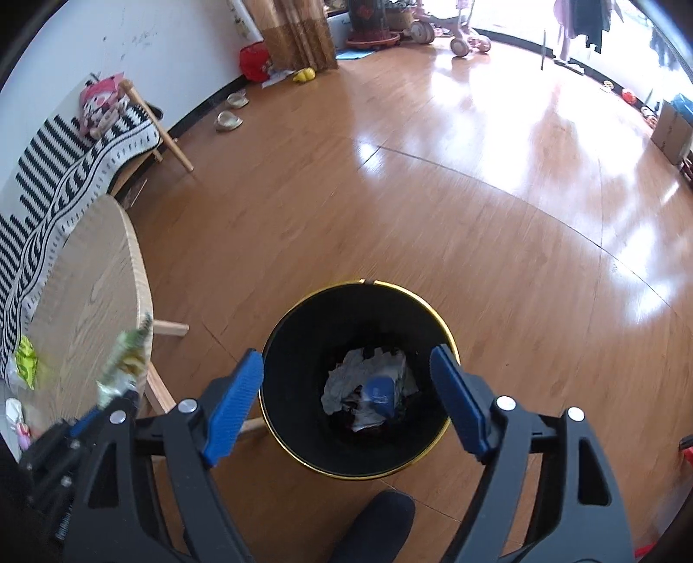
What's the straight distance from point x=289, y=152 over to the bin at x=295, y=347? Measure in inches.
approx 32.3 inches
Does the camera see point x=443, y=113 from a shorter distance than the bin at x=295, y=347?
No
Which is nearest the camera out of point x=451, y=367 and point x=474, y=252?
Point x=451, y=367.
farther from camera: point x=266, y=326 or point x=289, y=152?
My answer is point x=289, y=152.
